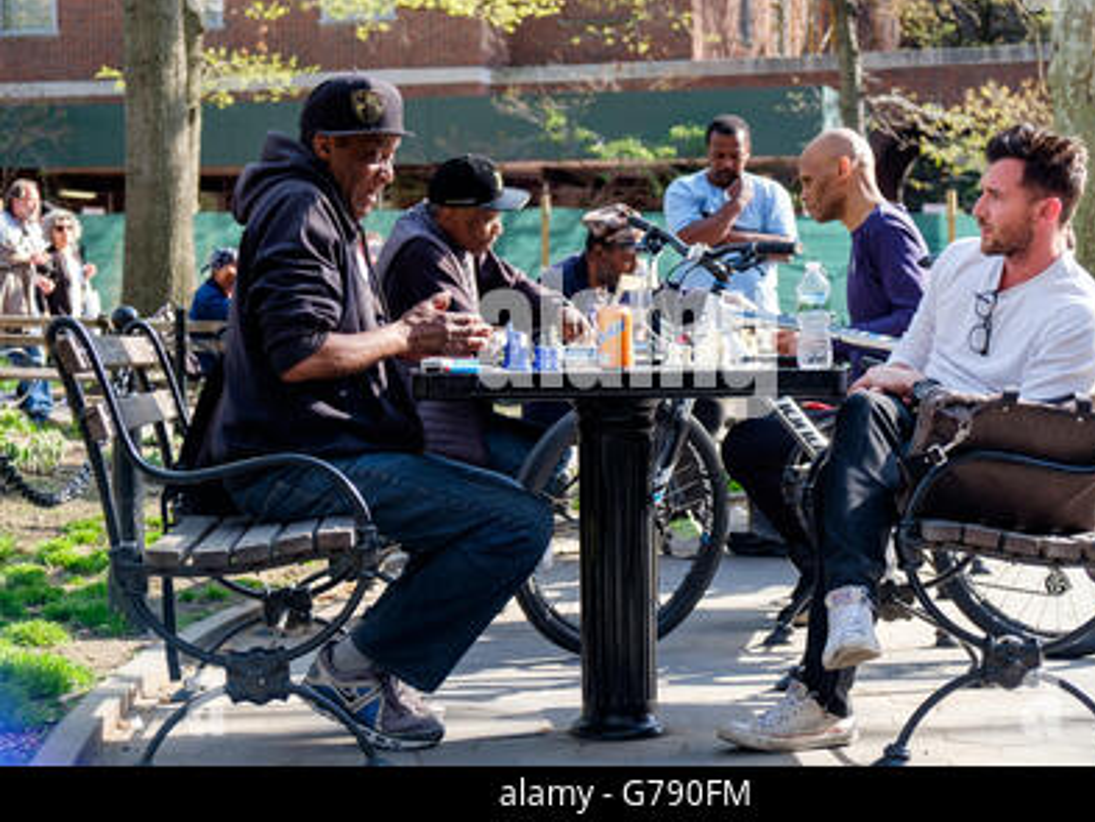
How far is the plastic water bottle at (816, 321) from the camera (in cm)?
516.8
